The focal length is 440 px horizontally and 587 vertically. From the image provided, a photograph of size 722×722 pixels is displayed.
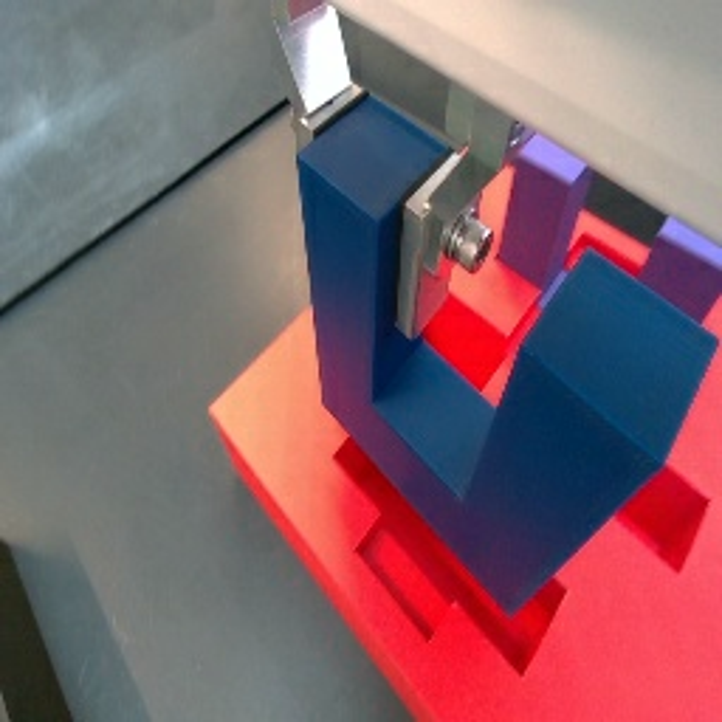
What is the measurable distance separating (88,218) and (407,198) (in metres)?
0.353

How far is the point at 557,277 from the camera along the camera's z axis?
267 millimetres

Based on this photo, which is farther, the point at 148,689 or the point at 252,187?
the point at 252,187

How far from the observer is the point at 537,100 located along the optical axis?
0.228ft

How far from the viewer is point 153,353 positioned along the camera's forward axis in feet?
1.036

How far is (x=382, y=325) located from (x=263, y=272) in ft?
0.744

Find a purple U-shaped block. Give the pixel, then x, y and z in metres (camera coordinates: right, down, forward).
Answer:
(551, 198), at (0.100, -0.061, 0.220)

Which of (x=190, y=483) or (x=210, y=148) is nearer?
(x=190, y=483)

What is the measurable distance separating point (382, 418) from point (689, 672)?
13.3 cm

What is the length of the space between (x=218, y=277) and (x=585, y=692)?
0.990 ft

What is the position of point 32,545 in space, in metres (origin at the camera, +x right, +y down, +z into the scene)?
(-0.189, 0.082, 0.256)

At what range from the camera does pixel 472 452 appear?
0.156m

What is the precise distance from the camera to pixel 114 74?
383 millimetres

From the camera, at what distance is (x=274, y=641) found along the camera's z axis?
225 millimetres

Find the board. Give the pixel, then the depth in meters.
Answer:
(283, 424), 0.221 meters

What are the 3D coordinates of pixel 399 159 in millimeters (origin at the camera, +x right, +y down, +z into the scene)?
(13, -42, 121)

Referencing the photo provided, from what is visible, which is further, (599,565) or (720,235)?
(599,565)

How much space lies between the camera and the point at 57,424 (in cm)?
29.4

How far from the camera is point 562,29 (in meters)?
0.063
